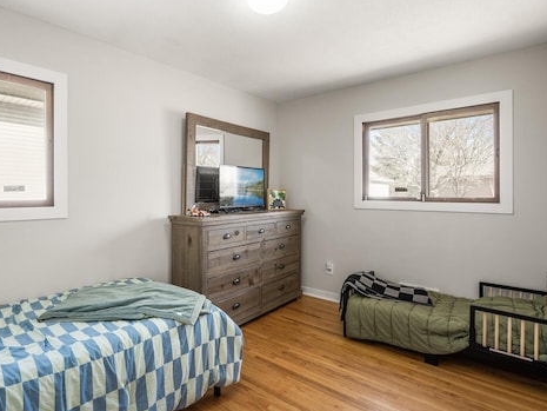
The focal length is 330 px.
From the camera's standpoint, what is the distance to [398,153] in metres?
3.48

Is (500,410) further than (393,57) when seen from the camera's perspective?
No

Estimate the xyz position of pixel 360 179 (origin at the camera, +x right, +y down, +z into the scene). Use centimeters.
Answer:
(94, -29, 365)

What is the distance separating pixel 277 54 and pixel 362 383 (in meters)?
2.61

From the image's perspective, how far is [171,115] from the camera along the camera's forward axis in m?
2.98

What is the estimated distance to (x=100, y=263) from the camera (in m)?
2.48

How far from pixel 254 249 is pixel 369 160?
1.60 m

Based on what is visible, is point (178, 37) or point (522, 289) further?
point (522, 289)

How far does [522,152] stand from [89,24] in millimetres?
3505

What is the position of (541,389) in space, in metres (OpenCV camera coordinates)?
(1.72, 1.18, 2.28)

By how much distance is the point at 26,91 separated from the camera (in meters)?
2.08

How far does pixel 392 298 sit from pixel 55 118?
3.04 metres

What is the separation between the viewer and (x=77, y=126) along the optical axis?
2.31 meters

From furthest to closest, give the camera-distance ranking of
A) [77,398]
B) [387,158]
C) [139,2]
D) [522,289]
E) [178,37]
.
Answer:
[387,158] → [522,289] → [178,37] → [139,2] → [77,398]

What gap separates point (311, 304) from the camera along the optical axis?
3.79 meters

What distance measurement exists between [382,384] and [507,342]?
89 centimetres

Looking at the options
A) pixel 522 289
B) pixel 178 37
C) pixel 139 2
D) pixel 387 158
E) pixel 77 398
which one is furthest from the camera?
pixel 387 158

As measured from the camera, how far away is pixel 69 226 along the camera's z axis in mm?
2294

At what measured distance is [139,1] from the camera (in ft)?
6.37

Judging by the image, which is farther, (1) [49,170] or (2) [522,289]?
(2) [522,289]

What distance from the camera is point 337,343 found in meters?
2.85

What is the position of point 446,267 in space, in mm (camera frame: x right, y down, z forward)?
(1598, 577, 3195)

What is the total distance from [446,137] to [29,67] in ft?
11.4
